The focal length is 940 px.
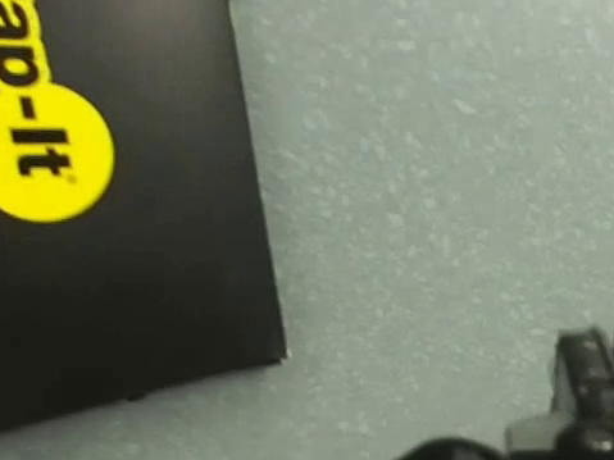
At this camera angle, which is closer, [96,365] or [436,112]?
[96,365]

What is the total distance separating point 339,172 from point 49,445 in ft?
0.567

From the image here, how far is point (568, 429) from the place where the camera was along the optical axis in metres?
0.125

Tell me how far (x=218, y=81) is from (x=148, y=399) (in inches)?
5.62

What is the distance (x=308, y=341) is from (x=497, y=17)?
0.163 meters

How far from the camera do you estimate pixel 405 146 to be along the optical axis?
1.337 ft

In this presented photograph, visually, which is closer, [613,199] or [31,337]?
[31,337]

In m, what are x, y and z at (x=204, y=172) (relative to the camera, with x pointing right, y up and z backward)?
(-0.039, 0.022, -0.382)

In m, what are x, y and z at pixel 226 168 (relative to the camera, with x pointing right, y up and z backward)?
(-0.031, 0.024, -0.384)

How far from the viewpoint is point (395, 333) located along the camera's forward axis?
0.419 m

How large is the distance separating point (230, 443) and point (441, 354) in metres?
0.103

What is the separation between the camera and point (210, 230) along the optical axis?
385mm

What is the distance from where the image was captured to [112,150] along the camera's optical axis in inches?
14.57

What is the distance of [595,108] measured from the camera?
1.333 ft

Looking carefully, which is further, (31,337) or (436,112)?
(436,112)

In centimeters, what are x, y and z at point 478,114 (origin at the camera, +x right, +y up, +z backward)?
(7.5, 5.0, -40.6)

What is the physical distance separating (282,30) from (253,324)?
0.123 meters

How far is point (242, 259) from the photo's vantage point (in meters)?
0.390

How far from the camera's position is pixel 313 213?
0.411 metres

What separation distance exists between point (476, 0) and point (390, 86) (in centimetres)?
5.1

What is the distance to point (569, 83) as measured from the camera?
40.5 cm
